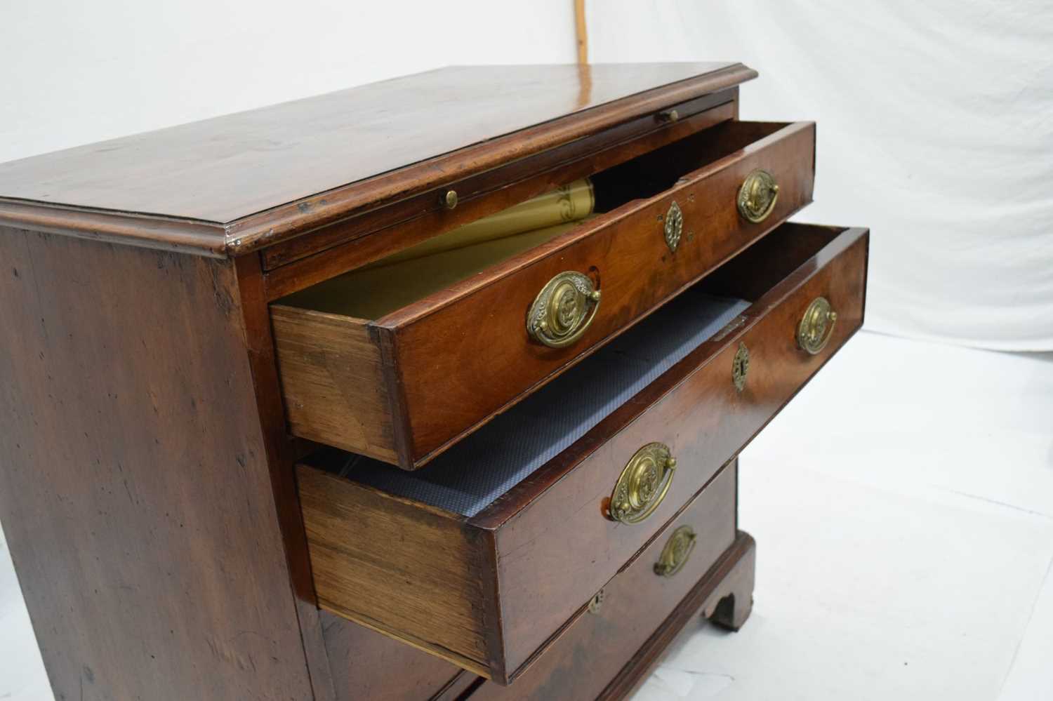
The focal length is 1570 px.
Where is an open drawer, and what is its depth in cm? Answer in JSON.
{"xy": [580, 460], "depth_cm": 147.6}
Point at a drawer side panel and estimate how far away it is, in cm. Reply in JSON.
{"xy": [396, 568], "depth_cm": 144.2}
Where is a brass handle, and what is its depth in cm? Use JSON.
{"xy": [642, 483], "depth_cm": 157.4}
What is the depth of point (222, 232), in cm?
135.1
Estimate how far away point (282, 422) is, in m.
1.443
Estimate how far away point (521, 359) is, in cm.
149.8
